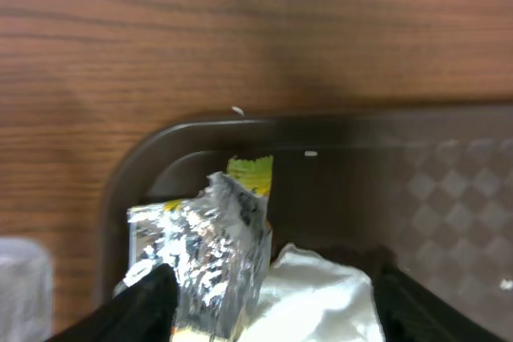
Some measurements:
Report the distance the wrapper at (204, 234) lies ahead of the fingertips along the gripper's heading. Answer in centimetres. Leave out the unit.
4.0

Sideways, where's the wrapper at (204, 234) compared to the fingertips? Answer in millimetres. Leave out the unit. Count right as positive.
-32

